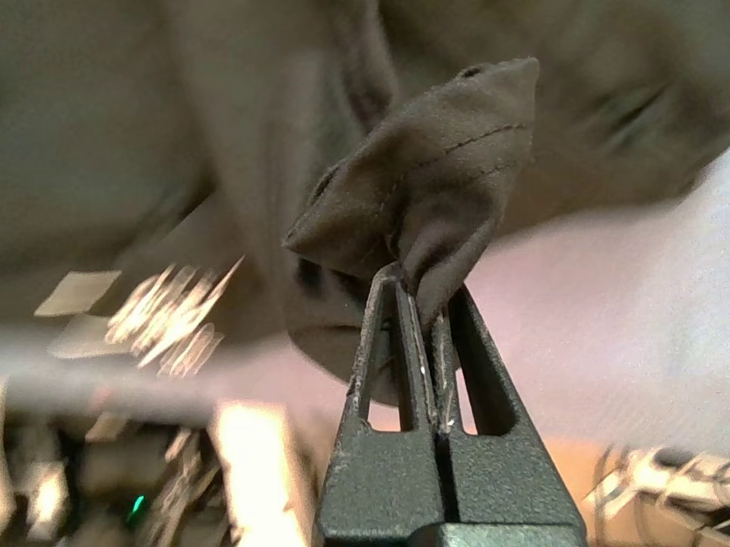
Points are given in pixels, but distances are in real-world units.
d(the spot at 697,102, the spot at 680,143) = 18 mm
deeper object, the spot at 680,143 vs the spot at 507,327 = the spot at 507,327
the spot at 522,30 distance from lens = 215 mm
